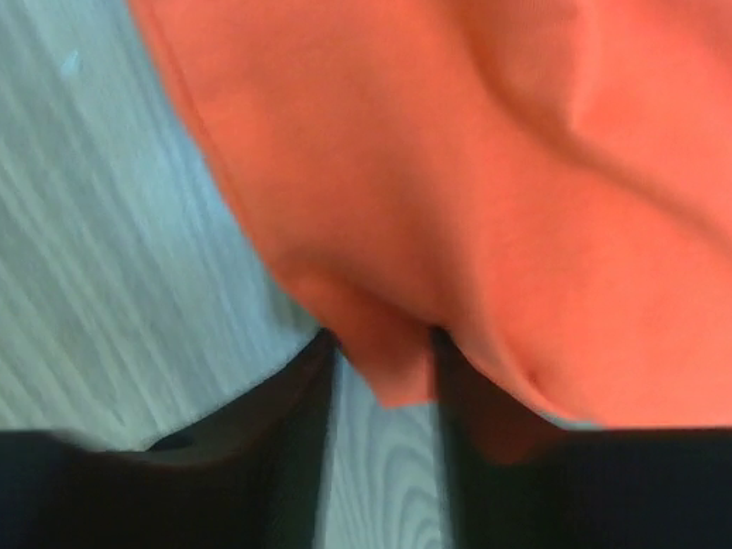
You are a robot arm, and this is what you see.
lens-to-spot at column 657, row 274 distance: 0.125 m
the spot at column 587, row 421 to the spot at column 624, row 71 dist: 0.089 m
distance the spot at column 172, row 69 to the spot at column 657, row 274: 0.117 m
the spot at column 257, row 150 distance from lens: 0.124 m
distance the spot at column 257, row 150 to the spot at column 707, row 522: 0.112 m
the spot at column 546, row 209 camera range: 0.120 m
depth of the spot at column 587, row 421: 0.145 m
